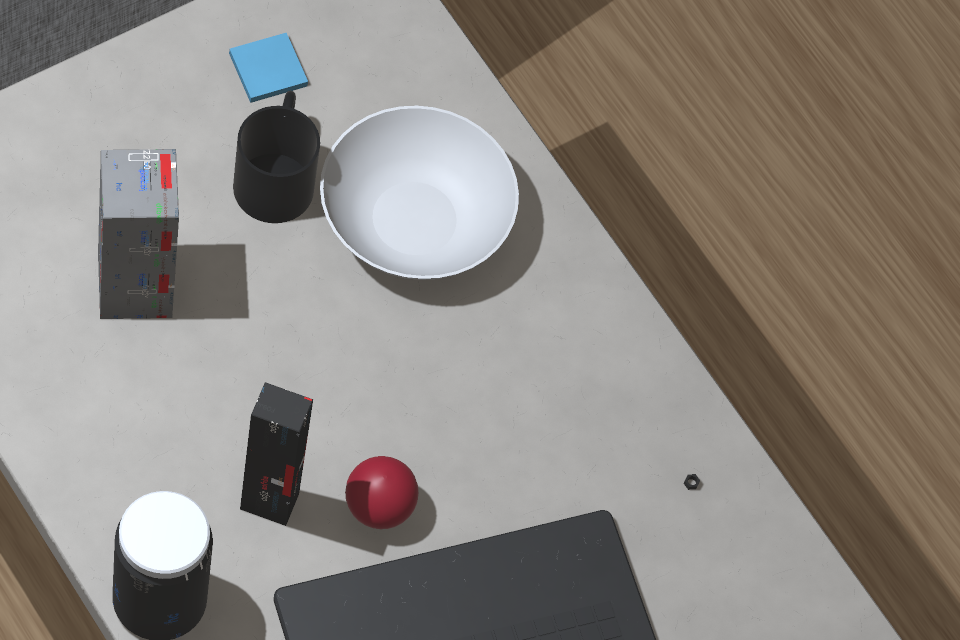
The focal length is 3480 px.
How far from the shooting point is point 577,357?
3.289 meters

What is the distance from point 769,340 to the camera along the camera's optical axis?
421.2 cm

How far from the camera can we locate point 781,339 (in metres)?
4.214

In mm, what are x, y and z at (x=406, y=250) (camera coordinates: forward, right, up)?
(3318, -70, 66)

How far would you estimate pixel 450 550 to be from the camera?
3.167 meters

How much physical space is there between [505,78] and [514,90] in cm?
2.0

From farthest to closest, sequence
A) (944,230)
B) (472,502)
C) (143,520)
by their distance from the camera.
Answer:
(944,230), (472,502), (143,520)

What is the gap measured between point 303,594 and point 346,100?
53.2cm

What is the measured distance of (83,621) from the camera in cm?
394.3

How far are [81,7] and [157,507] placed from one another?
0.702m

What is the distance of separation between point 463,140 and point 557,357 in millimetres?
233

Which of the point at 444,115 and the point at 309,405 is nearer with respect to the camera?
the point at 309,405

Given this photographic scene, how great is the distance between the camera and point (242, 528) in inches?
124.73

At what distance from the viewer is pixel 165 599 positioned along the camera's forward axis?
3.020 m

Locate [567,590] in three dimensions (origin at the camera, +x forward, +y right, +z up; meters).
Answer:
(3.162, 0.080, -0.246)

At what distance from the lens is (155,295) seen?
10.561 feet

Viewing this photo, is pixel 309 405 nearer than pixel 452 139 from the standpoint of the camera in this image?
Yes
